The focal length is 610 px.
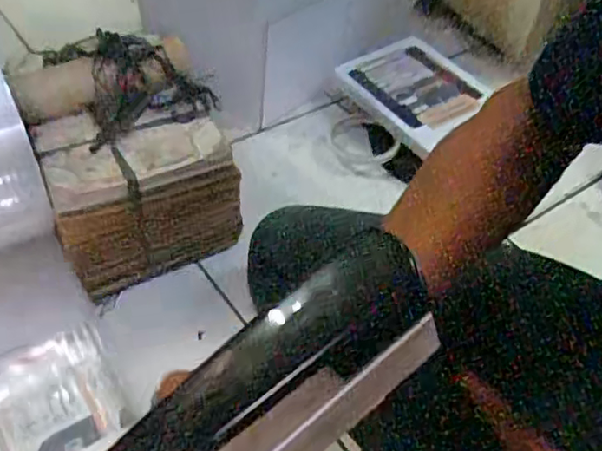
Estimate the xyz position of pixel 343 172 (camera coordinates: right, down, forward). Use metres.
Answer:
(0.049, -0.063, 0.718)

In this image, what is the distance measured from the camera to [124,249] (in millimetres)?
551

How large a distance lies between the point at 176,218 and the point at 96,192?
0.278ft

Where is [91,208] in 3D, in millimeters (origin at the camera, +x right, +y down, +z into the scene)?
(-171, -14, 498)

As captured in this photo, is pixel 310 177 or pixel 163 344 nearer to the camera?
pixel 163 344

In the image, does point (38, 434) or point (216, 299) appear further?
point (216, 299)

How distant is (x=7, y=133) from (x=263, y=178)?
0.298 metres

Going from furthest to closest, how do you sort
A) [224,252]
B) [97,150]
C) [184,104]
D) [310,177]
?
[310,177] → [224,252] → [184,104] → [97,150]

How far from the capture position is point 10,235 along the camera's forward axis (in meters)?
0.504

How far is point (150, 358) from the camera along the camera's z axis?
51.3 cm

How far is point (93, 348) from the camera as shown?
50.1cm

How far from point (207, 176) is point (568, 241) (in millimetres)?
431

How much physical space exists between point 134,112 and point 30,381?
0.777ft

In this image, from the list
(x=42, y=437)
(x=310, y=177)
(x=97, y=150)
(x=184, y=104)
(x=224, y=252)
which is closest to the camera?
(x=42, y=437)

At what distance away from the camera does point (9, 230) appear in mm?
499

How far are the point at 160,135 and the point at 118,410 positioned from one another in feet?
0.752

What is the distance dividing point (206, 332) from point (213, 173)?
14.4cm

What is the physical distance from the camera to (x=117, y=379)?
482mm

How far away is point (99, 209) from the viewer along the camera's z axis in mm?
502

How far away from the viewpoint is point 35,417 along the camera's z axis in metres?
0.448

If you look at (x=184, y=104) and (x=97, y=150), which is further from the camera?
(x=184, y=104)

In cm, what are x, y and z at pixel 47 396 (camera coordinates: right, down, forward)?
(-19.0, 12.8, 45.9)

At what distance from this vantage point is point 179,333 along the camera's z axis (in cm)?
54.8
